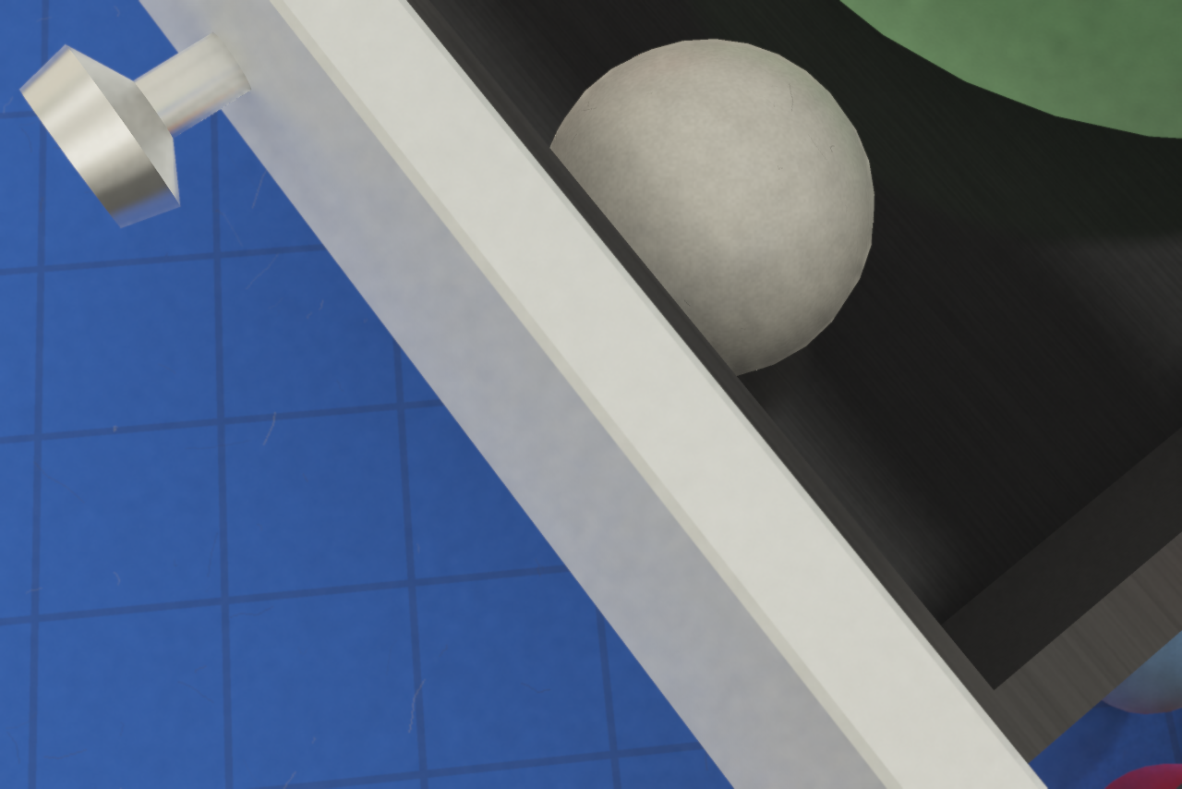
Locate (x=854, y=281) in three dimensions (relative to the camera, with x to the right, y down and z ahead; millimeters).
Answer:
(43, -19, 212)

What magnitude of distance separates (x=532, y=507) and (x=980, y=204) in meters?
0.11

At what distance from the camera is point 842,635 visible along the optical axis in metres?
0.12

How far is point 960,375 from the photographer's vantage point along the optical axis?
0.799 feet

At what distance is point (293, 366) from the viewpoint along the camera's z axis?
0.38 metres

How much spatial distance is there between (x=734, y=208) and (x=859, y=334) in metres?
0.06

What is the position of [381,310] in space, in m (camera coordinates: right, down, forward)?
(-0.038, -0.015, 0.232)

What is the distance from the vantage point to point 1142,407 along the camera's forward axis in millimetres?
243

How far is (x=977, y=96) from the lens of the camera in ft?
0.85

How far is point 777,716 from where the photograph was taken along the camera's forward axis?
0.475ft

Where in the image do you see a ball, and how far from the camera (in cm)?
(729, 189), 19.1 cm

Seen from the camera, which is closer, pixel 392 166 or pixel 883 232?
pixel 392 166

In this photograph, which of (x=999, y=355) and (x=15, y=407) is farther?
(x=15, y=407)

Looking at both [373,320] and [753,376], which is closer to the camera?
[753,376]

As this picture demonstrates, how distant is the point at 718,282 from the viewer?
0.640 ft

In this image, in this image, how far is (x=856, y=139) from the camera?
0.21 metres

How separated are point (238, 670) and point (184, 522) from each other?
4.5 centimetres

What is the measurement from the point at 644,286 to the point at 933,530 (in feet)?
0.35
